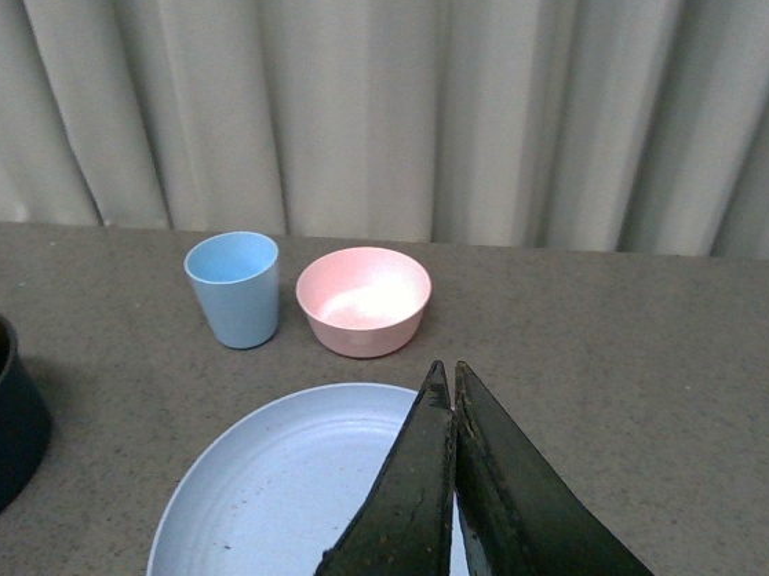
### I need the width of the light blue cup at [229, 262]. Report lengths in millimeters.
68 millimeters

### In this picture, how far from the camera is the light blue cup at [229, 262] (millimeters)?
513 millimeters

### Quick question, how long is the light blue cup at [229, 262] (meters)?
0.104 meters

